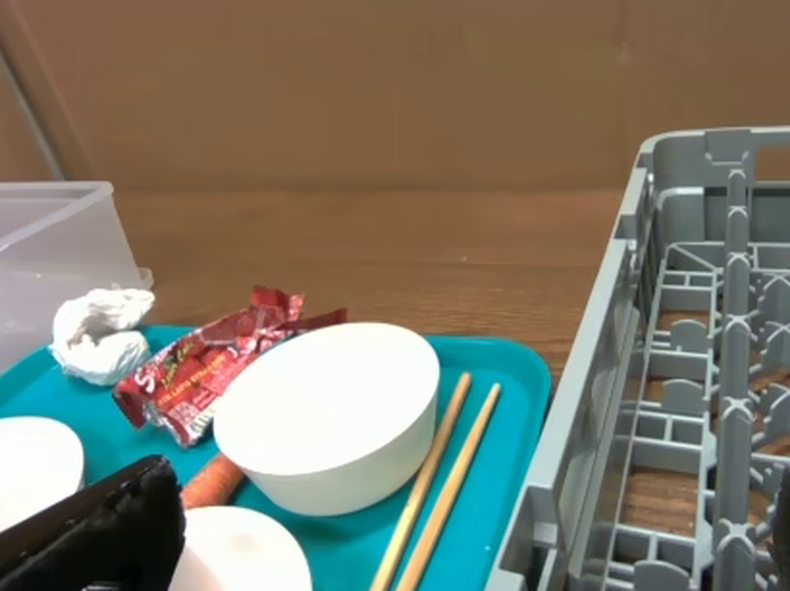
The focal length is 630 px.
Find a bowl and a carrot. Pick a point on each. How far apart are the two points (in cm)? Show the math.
Bowl: pixel (324, 418), depth ≈ 32.6 cm
Carrot: pixel (209, 488), depth ≈ 32.0 cm
Difference across the image ≈ 6.8 cm
Depth difference = 32.6 - 32.0 = 0.6 cm
Distance = √(difference across the image² + depth difference²) = √(6.8² + 0.6²) = 6.8 cm
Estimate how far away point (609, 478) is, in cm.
26.1
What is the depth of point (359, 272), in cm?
55.6
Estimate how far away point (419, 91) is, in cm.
65.4
